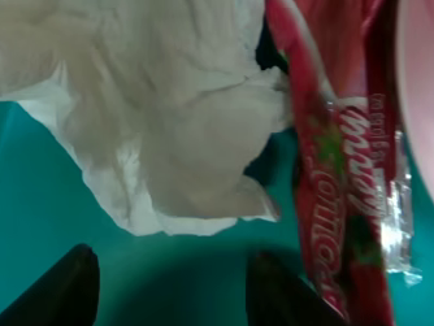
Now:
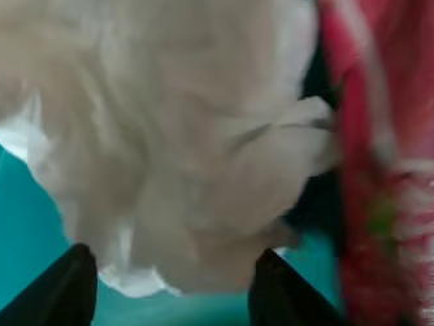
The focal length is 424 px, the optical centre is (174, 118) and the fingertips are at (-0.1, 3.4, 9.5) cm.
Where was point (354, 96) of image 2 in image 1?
[298, 60]
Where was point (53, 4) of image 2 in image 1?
[63, 2]
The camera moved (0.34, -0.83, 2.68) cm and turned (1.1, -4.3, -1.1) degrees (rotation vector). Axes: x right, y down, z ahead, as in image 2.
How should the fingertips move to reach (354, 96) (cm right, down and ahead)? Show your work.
Same point in image 1: (298, 60)
Lens distortion: small
Without the rotation = (298, 60) rotated by (-1.1, 4.3, 1.1) degrees = (334, 70)
Parallax in y = 70 - 96 = -26 px
Pixels from centre = 70 - 118 = -48 px
Depth = (focal length * move down - pixels from centre * move ahead) / parallax = (424 * (-0.83) - (-48) * 2.68) / (-26) = (-351.92 - (-128.64)) / (-26) = -223.28 / (-26) = 8.6 cm
Right of the camera = (x - centre x) * depth / focal length = (354 - 174) * 8.6 / 424 = 3.7 cm
Down from the camera = (y - centre y) * depth / focal length = (96 - 118) * 8.6 / 424 = -0.4 cm
Offset = (right, down, depth) - fingertips = (3.7, -0.4, 8.6) - (-0.1, 3.4, 9.5) = (3.8, -3.8, -0.9) cm
Between the fingers? no
